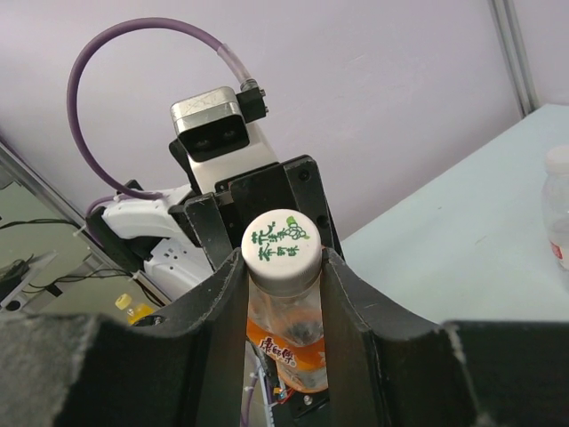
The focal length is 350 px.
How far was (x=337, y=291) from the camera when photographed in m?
0.098

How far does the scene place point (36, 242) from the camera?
2.421ft

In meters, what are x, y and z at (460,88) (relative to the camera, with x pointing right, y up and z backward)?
(0.415, 0.306, -0.829)

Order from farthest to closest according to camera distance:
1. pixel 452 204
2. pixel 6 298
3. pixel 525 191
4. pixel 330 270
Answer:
pixel 452 204, pixel 525 191, pixel 6 298, pixel 330 270

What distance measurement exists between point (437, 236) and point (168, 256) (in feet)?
1.668

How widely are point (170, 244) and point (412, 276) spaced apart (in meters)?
0.436

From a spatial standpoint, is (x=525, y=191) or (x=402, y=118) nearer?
(x=525, y=191)

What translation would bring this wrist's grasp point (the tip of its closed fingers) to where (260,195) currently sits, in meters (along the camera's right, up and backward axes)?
(-0.017, 0.030, -0.081)

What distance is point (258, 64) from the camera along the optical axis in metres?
0.715

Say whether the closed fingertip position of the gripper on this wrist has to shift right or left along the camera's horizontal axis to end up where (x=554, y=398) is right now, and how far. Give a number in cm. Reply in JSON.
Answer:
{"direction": "right", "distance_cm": 2.4}

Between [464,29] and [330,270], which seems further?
[464,29]

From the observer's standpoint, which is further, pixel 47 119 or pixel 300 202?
pixel 47 119

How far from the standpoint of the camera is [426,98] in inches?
32.31

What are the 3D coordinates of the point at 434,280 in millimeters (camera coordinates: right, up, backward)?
(257, -114, -610)

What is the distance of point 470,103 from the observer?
0.850 m

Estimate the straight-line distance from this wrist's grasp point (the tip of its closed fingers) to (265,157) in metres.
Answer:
0.109

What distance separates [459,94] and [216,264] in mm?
829

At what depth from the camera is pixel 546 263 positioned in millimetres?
517

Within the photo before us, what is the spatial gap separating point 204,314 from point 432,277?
2.008ft

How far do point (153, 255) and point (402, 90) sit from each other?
0.645 metres

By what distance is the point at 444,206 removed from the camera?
0.746 m

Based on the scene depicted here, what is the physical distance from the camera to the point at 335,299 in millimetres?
89

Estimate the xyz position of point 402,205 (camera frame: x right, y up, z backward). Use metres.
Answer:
(0.274, 0.026, -0.835)

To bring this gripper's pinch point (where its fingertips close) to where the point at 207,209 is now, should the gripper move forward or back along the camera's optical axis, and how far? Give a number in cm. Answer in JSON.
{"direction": "forward", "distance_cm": 7.4}

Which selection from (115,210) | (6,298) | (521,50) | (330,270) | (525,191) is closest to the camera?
(330,270)

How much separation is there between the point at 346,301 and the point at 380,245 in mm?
704

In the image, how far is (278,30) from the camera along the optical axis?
0.699 metres
